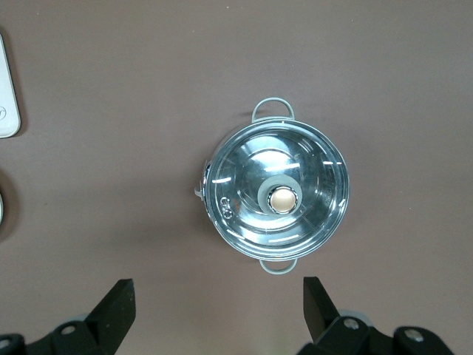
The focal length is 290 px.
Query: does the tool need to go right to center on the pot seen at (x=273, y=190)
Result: Yes
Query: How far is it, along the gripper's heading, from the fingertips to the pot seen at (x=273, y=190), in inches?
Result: 10.6 in
